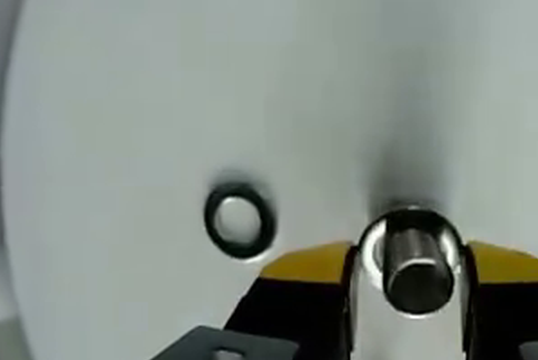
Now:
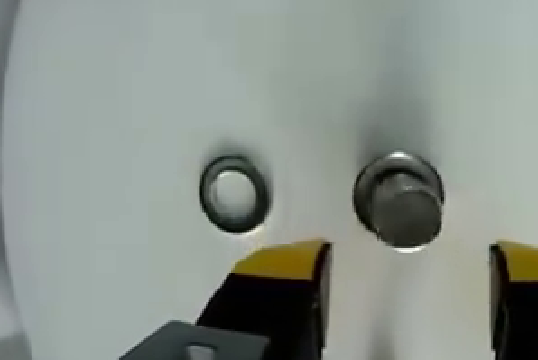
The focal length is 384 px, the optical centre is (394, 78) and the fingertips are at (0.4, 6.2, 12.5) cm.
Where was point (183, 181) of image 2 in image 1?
[186, 203]
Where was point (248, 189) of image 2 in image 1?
[253, 215]
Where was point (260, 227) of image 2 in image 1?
[265, 253]
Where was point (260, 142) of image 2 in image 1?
[266, 169]
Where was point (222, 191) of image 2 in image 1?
[227, 217]
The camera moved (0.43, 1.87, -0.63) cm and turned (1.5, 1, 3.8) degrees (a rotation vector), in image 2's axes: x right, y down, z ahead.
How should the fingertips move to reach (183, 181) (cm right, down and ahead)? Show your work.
Match in image 1: (186, 203)
Lens distortion: too large to triangulate
Estimated depth ~ 15.4 cm
Right of the camera ~ -9.8 cm
Down from the camera ~ 4.8 cm
Offset = (right, down, depth) - fingertips = (-9.8, 4.8, 15.4) - (0.4, 6.2, 12.5) = (-10.2, -1.4, 2.9) cm
Between the fingers? no
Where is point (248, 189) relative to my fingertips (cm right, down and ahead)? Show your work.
Match in image 1: (253, 215)
Lens distortion: too large to triangulate
Estimated depth ~ 15.4 cm
Right of the camera ~ -6.4 cm
Down from the camera ~ 4.8 cm
Offset = (right, down, depth) - fingertips = (-6.4, 4.8, 15.4) - (0.4, 6.2, 12.5) = (-6.8, -1.4, 2.9) cm
Between the fingers? no
